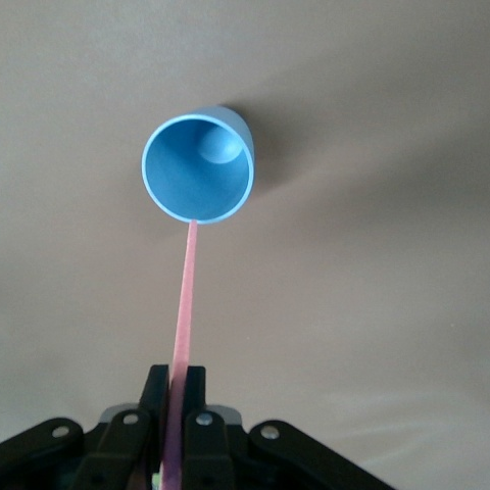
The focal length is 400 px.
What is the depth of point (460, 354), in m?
0.43
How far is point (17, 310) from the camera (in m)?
0.52
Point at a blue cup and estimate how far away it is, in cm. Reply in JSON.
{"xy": [197, 158], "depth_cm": 36.5}
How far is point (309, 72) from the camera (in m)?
0.32
